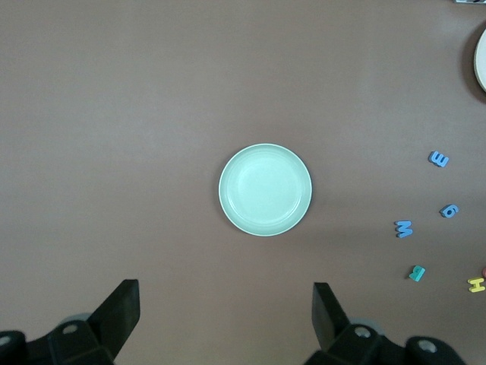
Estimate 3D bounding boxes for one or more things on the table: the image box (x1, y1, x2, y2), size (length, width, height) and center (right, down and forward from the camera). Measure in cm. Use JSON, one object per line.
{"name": "mint green plate", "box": [219, 144, 312, 236], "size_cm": [19.4, 19.4, 1.9], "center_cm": [4.9, 1.7, 64.8]}

